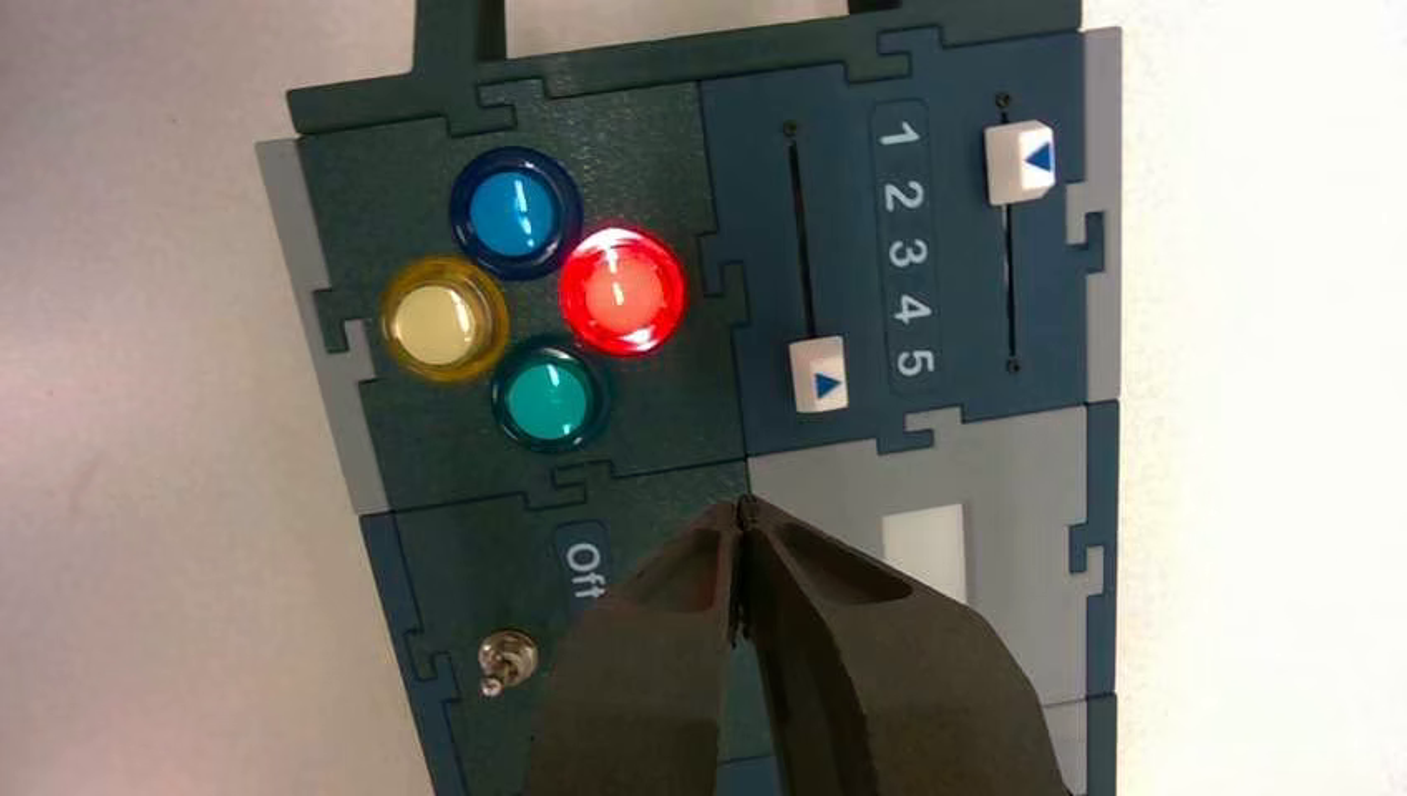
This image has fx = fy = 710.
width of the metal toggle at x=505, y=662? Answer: Approximately 0.7 inches.
